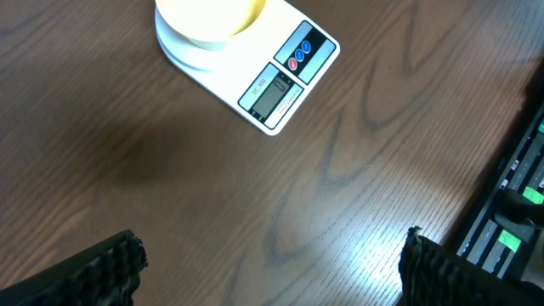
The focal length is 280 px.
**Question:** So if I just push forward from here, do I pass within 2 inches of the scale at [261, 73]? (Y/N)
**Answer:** Y

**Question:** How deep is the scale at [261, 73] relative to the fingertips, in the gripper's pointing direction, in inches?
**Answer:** around 11.0 inches

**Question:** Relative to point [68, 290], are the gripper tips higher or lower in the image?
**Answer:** higher

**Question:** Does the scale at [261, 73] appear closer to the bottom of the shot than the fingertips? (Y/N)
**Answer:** N

